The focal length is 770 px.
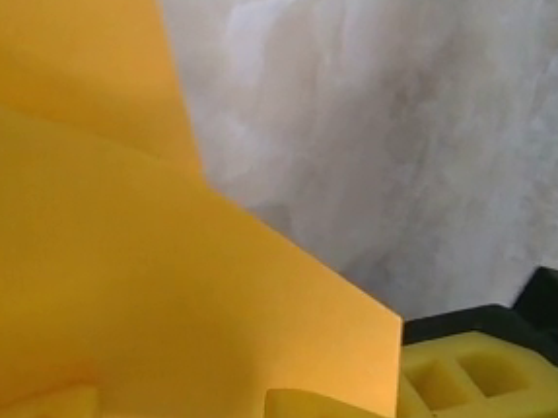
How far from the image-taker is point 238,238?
0.097 meters

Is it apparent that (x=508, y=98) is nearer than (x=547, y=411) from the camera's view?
No

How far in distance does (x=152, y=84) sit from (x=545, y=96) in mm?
217

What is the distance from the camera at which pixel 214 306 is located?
3.83 inches

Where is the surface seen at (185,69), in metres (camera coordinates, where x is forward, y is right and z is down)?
(0.109, -0.014, -0.020)

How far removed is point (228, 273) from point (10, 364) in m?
0.029

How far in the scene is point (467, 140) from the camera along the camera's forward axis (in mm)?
222

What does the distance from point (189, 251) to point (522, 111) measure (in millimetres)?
196

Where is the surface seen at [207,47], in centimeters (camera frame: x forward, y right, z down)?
(11.2, -1.1, -2.4)

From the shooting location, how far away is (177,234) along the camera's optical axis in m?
0.091

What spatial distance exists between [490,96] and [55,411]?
0.181m

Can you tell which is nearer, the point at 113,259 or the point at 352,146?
the point at 113,259

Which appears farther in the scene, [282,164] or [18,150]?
[282,164]

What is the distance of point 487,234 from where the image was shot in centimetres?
25.7

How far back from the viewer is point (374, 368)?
0.119 m

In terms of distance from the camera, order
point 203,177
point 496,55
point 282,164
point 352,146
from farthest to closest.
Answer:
point 496,55, point 352,146, point 282,164, point 203,177

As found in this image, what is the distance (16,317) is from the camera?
81 mm

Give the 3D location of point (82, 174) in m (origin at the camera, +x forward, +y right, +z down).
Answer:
(0.082, -0.021, -0.004)

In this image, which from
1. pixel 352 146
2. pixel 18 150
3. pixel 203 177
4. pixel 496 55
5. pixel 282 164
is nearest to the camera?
pixel 18 150

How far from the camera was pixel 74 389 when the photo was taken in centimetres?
8.7

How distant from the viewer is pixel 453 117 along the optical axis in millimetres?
209
